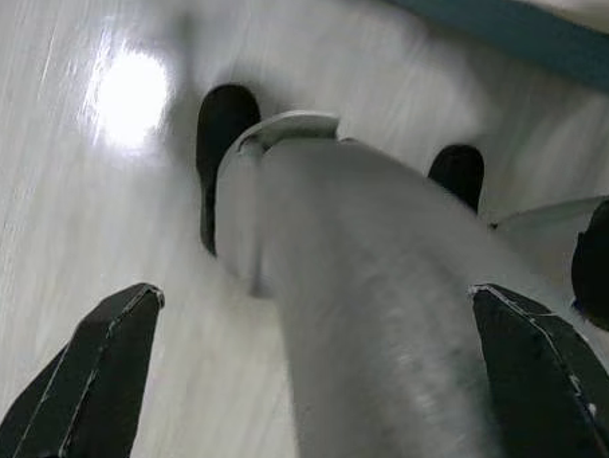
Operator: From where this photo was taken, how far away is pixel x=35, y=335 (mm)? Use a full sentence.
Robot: The estimated depth of pixel x=35, y=335 from the camera is 603mm.
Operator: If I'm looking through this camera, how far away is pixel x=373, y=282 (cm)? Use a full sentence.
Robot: The camera is separated from pixel x=373, y=282 by 13.8cm.
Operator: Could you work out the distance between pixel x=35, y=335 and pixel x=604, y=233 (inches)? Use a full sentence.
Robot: The segment joining pixel x=35, y=335 and pixel x=604, y=233 has a length of 22.3in.
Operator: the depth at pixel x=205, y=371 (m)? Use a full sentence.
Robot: Relative to the camera, pixel x=205, y=371 sits at a depth of 0.659m.
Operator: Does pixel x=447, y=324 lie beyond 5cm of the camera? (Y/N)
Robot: Y
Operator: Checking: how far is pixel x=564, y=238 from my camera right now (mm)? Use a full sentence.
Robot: The depth of pixel x=564, y=238 is 401mm.
